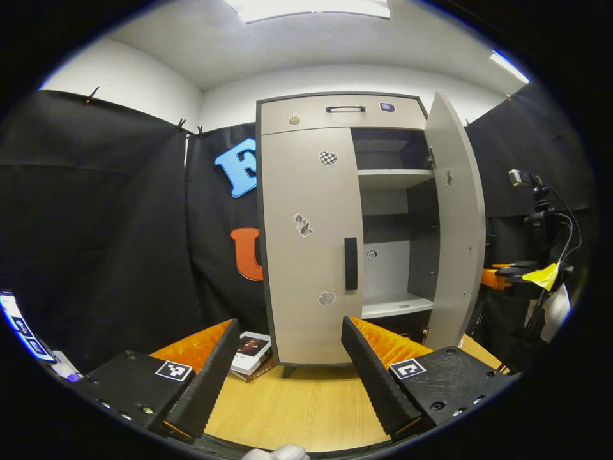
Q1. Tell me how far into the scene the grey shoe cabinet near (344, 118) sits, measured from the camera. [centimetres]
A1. Maybe 48.6 centimetres.

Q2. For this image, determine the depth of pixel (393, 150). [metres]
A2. I'd say 0.689 metres.

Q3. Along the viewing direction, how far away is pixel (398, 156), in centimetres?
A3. Pixel (398, 156) sits about 72.3 centimetres away.

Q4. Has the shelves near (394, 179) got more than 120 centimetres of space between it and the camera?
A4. no

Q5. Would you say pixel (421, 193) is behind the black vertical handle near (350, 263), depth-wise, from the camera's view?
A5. yes

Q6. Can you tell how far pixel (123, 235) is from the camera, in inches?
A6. That's 22.6 inches.

